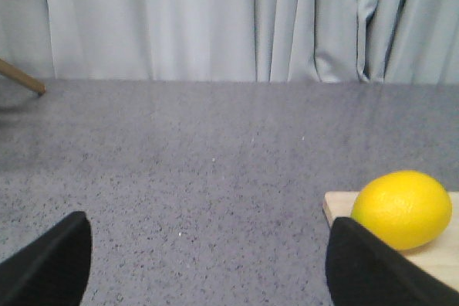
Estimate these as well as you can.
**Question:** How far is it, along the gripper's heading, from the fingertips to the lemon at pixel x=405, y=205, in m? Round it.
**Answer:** 0.18

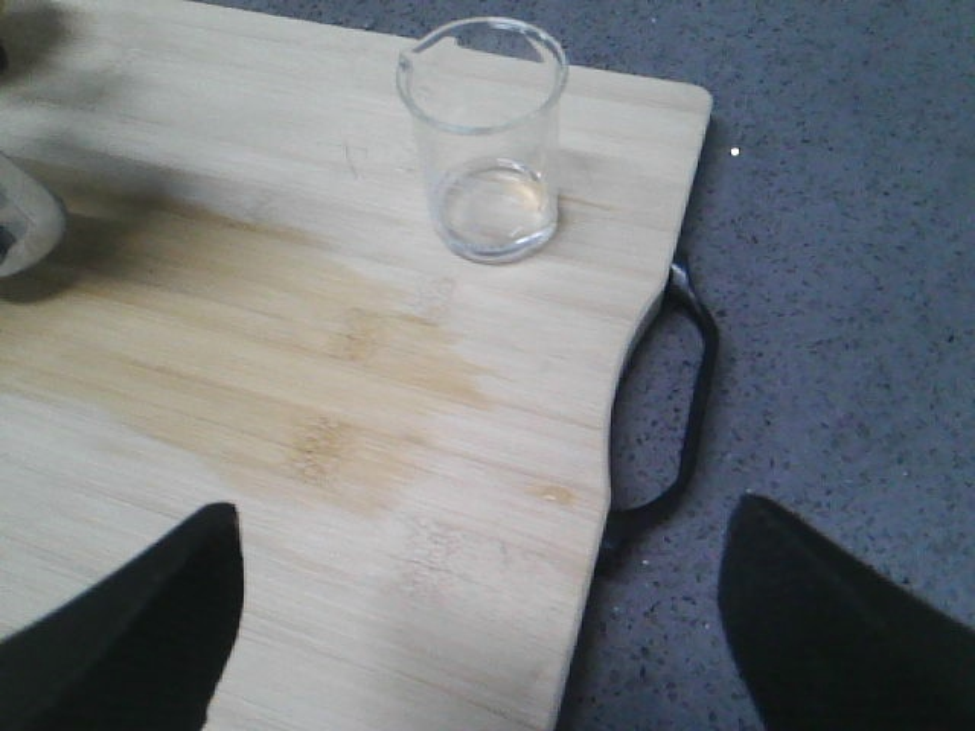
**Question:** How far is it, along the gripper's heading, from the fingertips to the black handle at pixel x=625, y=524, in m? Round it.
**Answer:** 0.07

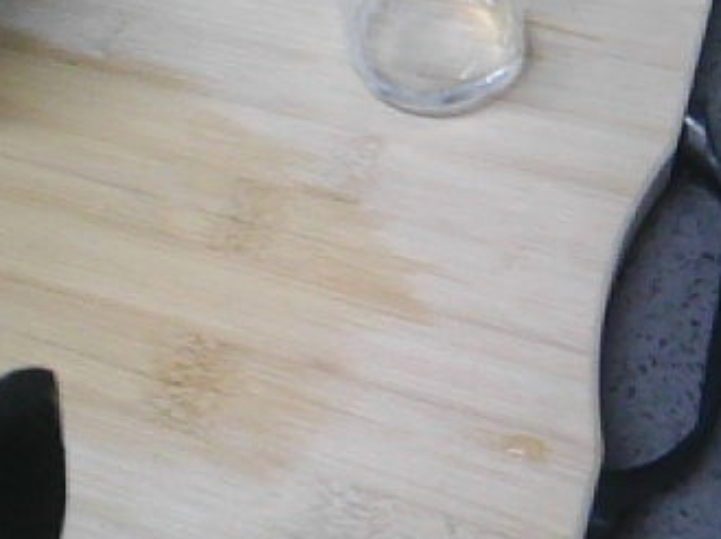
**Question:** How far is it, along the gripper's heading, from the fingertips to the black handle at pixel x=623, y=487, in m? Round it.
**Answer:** 0.07

